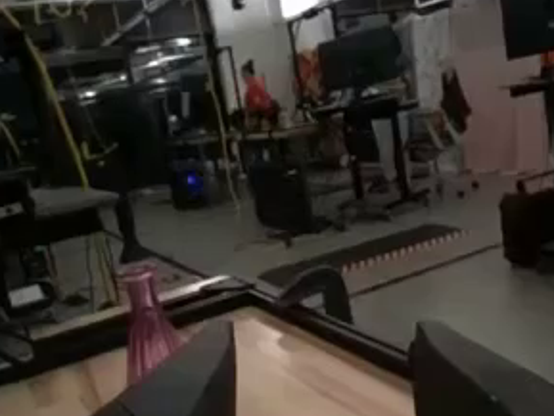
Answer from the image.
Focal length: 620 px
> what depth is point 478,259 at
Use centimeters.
Approximately 342.4 centimeters.
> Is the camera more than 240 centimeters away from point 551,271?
Yes.
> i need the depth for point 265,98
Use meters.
Approximately 5.591 meters.
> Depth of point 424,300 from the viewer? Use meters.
Approximately 2.973 meters.
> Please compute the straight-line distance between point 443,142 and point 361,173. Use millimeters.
Approximately 770 millimeters.
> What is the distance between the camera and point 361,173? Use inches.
Approximately 202.7 inches.
